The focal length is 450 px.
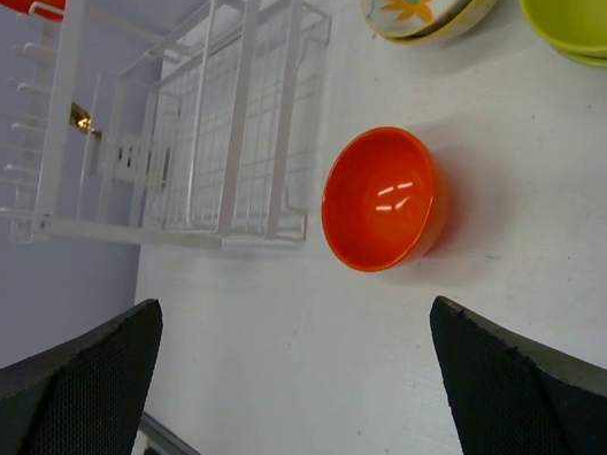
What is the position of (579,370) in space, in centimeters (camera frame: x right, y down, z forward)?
(5.2, 2.7, 8.3)

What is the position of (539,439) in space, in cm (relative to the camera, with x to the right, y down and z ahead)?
(4.3, 3.8, 8.0)

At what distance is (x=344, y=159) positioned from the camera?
374mm

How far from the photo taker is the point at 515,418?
0.09 metres

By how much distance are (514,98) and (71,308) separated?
2.604 feet

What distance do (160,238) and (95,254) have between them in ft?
1.53

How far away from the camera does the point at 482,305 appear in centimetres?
32.3

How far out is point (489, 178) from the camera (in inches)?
13.12

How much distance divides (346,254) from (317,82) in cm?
23.5

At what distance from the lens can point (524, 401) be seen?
8.6 cm

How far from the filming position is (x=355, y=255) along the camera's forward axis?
14.12 inches

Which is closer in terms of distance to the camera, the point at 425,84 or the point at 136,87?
the point at 425,84

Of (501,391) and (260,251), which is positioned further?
(260,251)

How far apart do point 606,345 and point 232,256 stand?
0.43 m

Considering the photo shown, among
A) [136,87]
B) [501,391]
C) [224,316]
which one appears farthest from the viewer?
[136,87]

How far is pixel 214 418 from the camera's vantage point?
57.6cm

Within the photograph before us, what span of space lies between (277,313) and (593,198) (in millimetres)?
329

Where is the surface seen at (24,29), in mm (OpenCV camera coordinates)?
(-488, -347, 790)

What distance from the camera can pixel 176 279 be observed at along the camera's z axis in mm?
720

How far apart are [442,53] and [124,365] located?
362 mm

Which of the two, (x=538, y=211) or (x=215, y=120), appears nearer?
(x=538, y=211)

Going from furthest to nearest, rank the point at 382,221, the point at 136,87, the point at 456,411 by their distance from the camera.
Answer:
1. the point at 136,87
2. the point at 382,221
3. the point at 456,411

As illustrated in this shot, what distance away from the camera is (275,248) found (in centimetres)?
52.4
